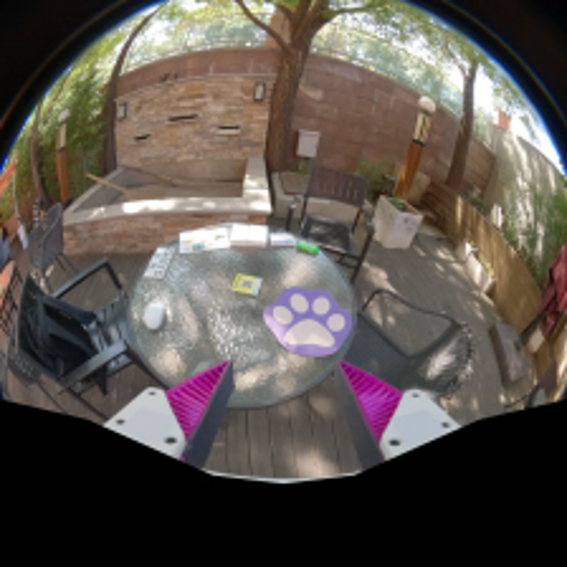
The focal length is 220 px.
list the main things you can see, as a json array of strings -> ["round glass table", "purple paw-shaped mat", "small yellow item", "green item", "small white rounded object", "papers or cards", "outdoor chairs", "stone wall", "trees", "planter", "lamp post", "wooden deck", "gripper fingers"]
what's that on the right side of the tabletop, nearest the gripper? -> it's a purple mat shaped like a paw print, with pale pads.
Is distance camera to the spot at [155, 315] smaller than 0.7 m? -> Yes.
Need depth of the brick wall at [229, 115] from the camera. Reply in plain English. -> Somewhere near 2.43 m.
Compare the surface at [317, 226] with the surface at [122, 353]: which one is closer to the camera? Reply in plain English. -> The surface at [122, 353], by the look of it.
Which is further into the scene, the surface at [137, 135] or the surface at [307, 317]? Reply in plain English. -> Probably the surface at [137, 135].
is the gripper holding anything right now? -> no, nothing
